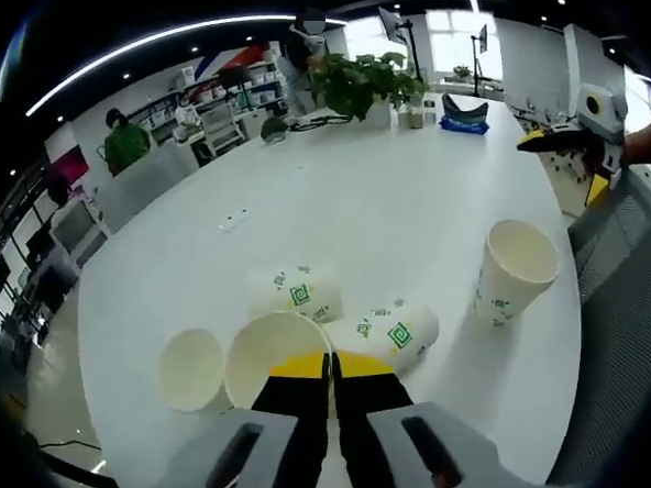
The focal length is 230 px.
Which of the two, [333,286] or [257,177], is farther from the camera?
[257,177]

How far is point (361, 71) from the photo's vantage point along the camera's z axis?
56.7 centimetres

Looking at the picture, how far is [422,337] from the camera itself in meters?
0.15

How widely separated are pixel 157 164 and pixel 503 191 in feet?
3.76

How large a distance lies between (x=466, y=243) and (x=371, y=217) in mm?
154

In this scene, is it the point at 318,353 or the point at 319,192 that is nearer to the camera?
the point at 318,353

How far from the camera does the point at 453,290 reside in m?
0.23

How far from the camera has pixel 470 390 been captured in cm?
14.6

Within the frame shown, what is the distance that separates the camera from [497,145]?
0.50 m

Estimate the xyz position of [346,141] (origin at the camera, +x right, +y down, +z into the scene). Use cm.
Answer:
(6.7, -32.4, 68.2)

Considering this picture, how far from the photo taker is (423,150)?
531 mm

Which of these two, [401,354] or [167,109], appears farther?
[167,109]

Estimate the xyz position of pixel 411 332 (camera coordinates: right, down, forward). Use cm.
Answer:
(6.2, 6.4, 15.2)

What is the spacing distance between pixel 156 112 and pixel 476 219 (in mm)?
5384

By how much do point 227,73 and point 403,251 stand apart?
165.26 inches

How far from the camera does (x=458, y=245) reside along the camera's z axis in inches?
10.85

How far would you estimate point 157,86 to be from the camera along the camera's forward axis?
303.6 centimetres
